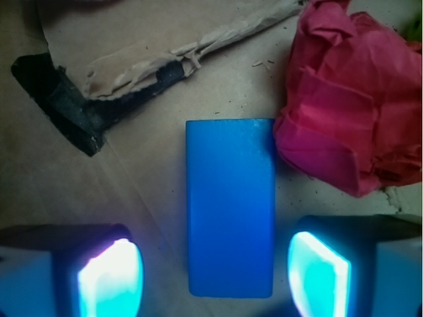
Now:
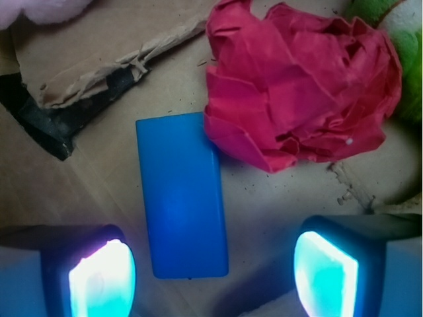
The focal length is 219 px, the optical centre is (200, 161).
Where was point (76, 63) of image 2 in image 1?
[118, 49]
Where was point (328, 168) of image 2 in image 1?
[380, 189]
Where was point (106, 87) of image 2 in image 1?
[155, 80]
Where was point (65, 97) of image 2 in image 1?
[113, 88]
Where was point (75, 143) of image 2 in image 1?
[105, 138]
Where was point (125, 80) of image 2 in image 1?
[173, 74]
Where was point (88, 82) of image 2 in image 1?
[142, 73]
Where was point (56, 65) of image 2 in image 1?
[93, 48]
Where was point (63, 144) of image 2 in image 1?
[92, 138]
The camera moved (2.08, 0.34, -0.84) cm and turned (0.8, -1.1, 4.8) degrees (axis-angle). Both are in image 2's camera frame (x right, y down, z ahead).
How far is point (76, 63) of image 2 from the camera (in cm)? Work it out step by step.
Same point in image 1: (118, 49)
Lens distortion: too large to triangulate
Estimated depth ≈ 9.4 cm
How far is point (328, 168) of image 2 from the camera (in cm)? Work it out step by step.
Same point in image 1: (380, 189)
Lens distortion: too large to triangulate
Estimated depth ≈ 9.0 cm
